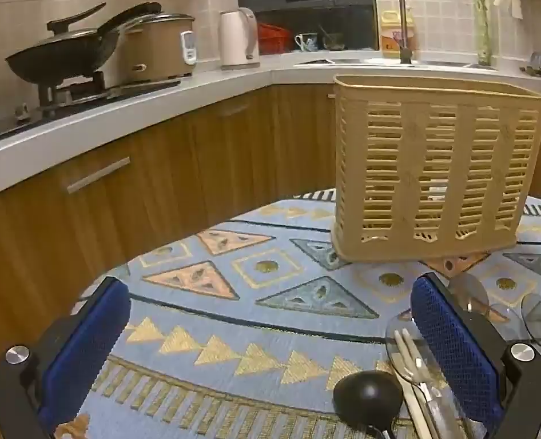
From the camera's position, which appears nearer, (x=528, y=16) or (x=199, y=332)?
(x=199, y=332)

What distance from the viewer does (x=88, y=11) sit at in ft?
2.377

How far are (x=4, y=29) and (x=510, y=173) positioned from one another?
3.915 feet

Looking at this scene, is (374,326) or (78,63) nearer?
(374,326)

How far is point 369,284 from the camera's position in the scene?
0.265 m

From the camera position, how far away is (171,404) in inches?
7.06

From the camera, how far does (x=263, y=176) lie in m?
1.163

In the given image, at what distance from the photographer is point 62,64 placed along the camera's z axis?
0.648 m

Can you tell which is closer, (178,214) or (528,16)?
(178,214)

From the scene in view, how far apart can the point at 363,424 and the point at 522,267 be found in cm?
20.9

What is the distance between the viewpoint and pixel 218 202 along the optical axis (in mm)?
909

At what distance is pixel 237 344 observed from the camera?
0.222m

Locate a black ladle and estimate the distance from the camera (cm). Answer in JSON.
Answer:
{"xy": [368, 398], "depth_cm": 16.5}

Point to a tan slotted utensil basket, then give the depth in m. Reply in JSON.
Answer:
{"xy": [436, 169], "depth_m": 0.246}

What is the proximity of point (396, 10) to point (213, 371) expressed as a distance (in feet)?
5.215

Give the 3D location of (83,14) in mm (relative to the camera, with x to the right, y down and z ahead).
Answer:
(-500, -525, 714)

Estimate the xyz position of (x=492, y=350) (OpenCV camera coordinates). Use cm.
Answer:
(5.2, 3.3, 6.8)

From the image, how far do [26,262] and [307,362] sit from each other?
16.27 inches

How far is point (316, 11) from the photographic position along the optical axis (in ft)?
4.852
